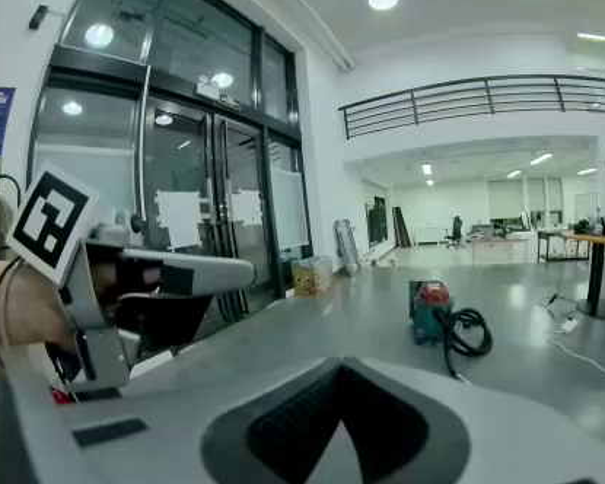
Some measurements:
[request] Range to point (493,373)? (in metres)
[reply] The estimated depth of point (493,373) from the camera is 0.9m.
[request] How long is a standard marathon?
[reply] About 42.2 km
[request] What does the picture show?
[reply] A wide indoor space with glass doors, a small red and teal vacuum cleaner with a black hose on a grey surface, and a hand-held gripper device at the left.
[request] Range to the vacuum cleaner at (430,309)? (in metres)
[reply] The range from the camera to the vacuum cleaner at (430,309) is 1.5m.
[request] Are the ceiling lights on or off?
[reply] The ceiling lights are on.
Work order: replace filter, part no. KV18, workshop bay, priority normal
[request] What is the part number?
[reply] KV18
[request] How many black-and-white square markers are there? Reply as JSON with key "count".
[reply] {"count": 1}
